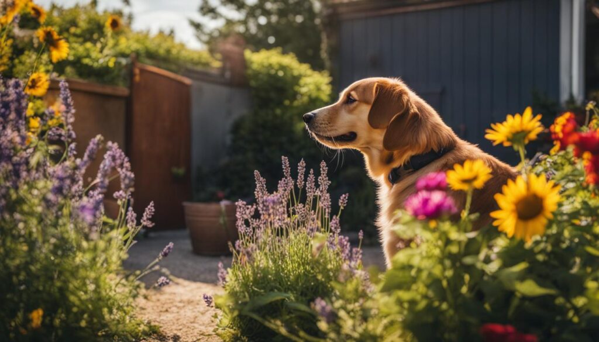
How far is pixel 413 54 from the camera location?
9.77 metres

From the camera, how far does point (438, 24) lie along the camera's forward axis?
31.5 feet

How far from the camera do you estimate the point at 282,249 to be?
2.69 meters

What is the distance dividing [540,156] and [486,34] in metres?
7.12

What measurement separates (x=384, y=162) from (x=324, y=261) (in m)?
0.95

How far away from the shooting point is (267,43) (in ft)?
77.7

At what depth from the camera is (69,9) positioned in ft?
28.6

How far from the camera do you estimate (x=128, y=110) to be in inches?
285

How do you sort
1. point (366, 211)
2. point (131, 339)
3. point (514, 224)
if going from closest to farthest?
1. point (514, 224)
2. point (131, 339)
3. point (366, 211)

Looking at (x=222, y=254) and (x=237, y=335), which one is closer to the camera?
(x=237, y=335)

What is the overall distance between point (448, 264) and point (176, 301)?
2664 mm

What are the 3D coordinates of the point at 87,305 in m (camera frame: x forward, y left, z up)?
(1.94, 0.78, -0.49)

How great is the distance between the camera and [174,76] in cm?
795

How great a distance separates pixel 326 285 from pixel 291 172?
5.50m

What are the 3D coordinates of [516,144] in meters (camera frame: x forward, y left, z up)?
(1.90, -0.78, 0.10)

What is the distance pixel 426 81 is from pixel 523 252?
836 cm

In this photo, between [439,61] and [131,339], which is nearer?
[131,339]

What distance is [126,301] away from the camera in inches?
87.7

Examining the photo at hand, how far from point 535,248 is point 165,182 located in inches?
262

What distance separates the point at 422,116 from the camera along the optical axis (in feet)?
9.98

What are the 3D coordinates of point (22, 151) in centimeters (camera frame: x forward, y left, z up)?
(209, 110, 8)

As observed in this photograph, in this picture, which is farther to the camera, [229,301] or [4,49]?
[4,49]

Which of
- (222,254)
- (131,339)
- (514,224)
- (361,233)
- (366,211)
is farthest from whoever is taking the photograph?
(366,211)
